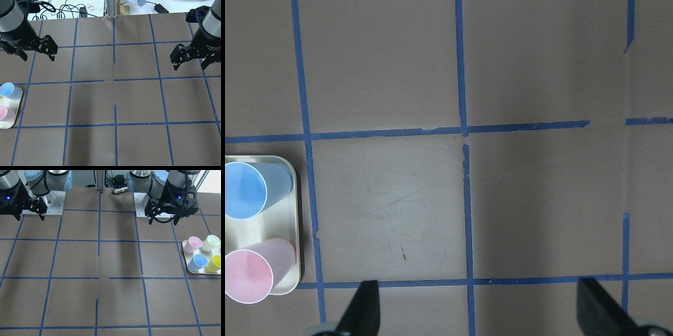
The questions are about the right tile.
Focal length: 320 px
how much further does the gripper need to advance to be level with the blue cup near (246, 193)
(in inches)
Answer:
12.3
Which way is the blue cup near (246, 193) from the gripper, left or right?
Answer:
left
